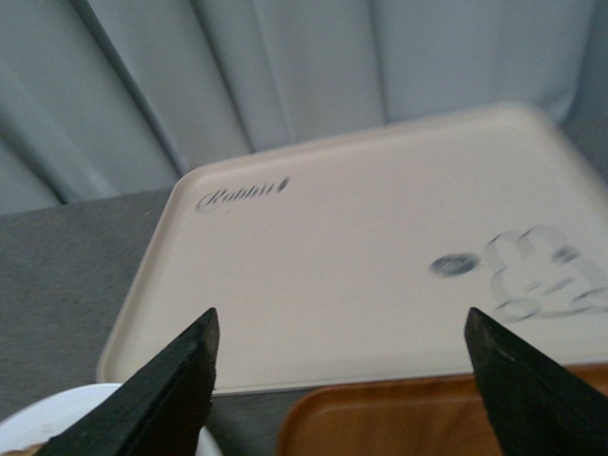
Question: Which direction and how far sideways to align the fingertips with the plate seen at (43, 420) (meters)? No need to be exact.
Answer: left by 0.18m

Question: Advance the TCP 0.1m along its approach direction: would it remain short of the plate seen at (43, 420)? Yes or no?
Answer: no

